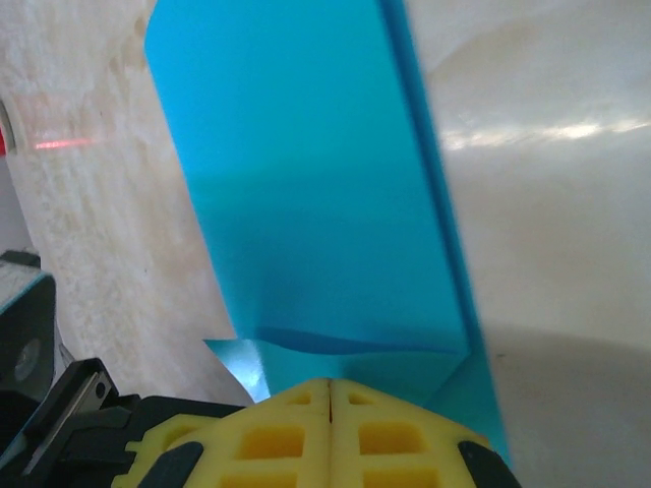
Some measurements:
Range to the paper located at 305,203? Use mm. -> The depth is 103 mm.
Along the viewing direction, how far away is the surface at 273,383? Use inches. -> Depth: 5.3 in.
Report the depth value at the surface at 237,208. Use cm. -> Around 12.8 cm.
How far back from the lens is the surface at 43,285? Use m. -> Looks like 0.096 m.
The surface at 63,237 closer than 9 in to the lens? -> No.
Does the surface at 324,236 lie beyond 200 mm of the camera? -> No.
